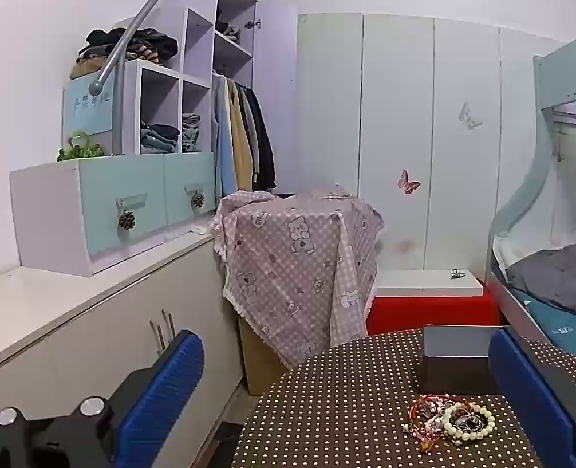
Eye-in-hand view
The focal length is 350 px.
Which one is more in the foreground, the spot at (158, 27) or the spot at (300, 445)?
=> the spot at (300, 445)
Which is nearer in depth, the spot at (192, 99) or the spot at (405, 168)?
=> the spot at (192, 99)
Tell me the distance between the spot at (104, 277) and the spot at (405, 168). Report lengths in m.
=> roughly 1.55 meters
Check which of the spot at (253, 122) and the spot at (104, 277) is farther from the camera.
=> the spot at (253, 122)
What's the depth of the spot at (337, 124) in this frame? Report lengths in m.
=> roughly 1.84 meters
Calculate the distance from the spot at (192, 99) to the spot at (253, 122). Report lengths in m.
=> roughly 0.37 meters
